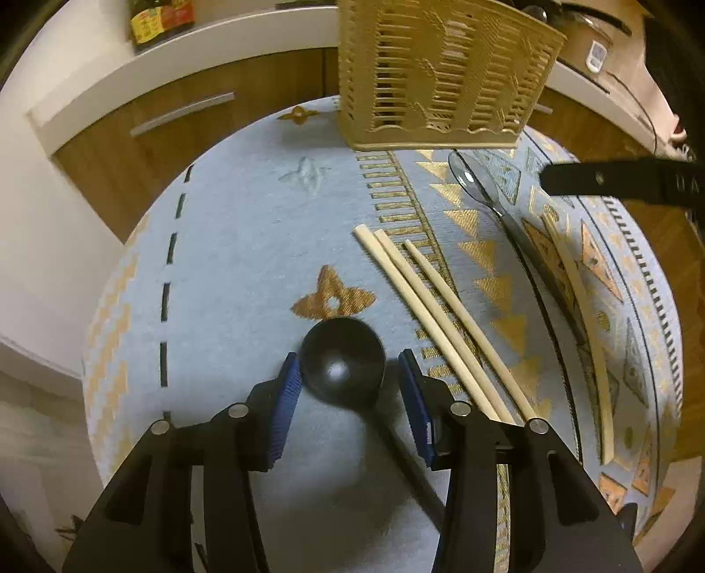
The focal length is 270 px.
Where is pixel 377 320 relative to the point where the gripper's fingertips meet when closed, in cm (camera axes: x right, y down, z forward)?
(1.3, -2.1, 0.7)

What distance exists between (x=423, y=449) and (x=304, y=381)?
70 mm

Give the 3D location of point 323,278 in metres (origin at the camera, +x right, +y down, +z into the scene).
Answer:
(-0.015, -0.008, 0.147)

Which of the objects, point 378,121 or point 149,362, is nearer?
point 149,362

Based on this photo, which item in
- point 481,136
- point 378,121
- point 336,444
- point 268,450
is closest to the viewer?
point 268,450

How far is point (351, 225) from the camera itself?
162 mm

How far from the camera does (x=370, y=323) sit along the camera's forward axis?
0.137 metres

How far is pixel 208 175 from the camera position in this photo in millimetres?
185

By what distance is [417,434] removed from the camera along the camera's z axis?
77 mm

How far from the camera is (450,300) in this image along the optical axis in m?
0.140

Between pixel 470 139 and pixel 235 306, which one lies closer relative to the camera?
pixel 235 306

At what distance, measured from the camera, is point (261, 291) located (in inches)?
5.64

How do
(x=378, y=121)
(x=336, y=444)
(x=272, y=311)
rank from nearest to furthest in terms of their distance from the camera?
(x=336, y=444)
(x=272, y=311)
(x=378, y=121)

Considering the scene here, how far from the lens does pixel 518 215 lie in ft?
0.564

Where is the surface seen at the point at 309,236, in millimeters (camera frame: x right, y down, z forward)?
(-25, -34, 158)

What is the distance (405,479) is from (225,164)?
0.250m

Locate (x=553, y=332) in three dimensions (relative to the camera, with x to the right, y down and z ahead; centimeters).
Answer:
(12.6, 2.5, 13.4)

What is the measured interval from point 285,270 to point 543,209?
0.207 meters

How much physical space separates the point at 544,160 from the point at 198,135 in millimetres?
401

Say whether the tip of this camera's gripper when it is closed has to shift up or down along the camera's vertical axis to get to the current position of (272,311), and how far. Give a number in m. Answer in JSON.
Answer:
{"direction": "up", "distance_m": 0.025}

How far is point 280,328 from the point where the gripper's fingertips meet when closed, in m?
0.040

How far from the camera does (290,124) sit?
21.4 centimetres

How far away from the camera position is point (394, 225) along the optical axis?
16.3cm

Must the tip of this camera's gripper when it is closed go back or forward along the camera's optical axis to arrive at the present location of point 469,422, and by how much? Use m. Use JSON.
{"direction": "back", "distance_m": 0.063}

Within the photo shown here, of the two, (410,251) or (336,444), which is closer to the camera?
(336,444)

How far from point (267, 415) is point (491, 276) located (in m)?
0.142

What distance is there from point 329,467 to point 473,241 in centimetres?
15.4
